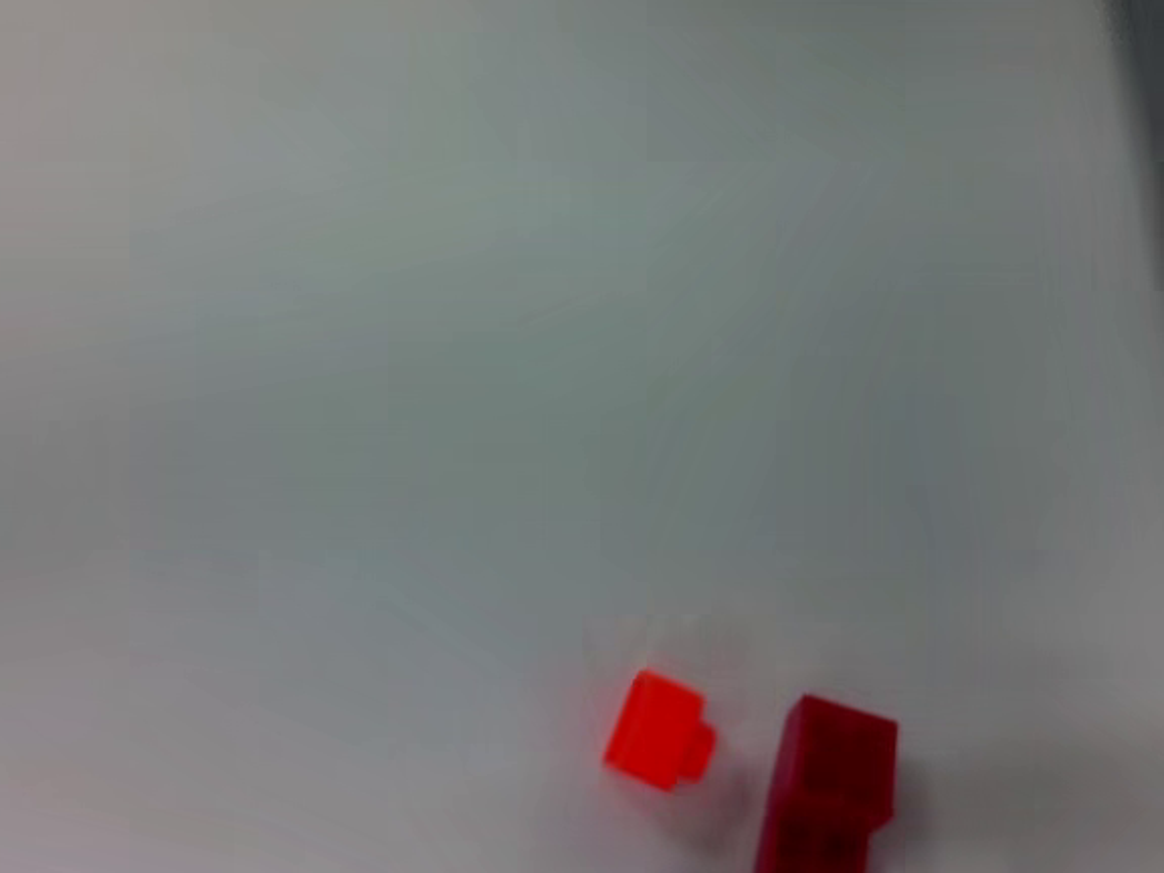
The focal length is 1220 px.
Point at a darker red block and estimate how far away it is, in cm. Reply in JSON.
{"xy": [829, 787], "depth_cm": 19.8}
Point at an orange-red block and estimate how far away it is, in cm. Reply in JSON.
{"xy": [655, 732], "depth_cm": 19.9}
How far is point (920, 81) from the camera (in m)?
0.24
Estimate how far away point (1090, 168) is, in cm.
23.6
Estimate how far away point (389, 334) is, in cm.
22.2
